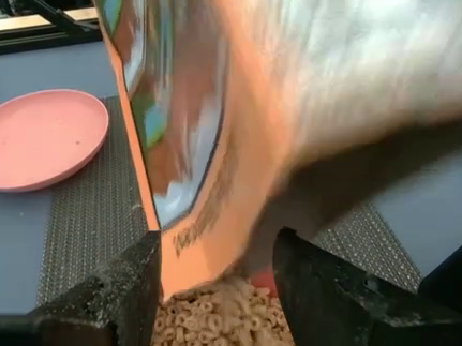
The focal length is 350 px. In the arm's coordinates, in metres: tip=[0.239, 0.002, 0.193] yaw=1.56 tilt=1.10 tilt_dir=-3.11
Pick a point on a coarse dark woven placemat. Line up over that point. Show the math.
Coarse dark woven placemat: at (98, 220)
Where the gripper would land: below the picture
Offset right in the picture: about -0.121 m
Offset up in the picture: about 0.166 m
Picture right, in the arm's axes = (cos(yaw), sin(yaw)) = (cos(1.56), sin(1.56)) = (0.011, 1.000)
Picture up, in the arm's axes = (-sin(yaw), cos(yaw)) = (-1.000, 0.011)
Move = offset right * picture right + offset up * picture up = -0.121 * (0.011, 1.000) + 0.166 * (-1.000, 0.011) = (-0.167, -0.119) m
New position = tip + move = (0.239, 0.002) + (-0.167, -0.119) = (0.072, -0.117) m
Distance to move = sqrt((-0.167)^2 + (-0.119)^2) = 0.205 m
Lined up already (within 0.02 m)? 0.205 >= 0.02, so no
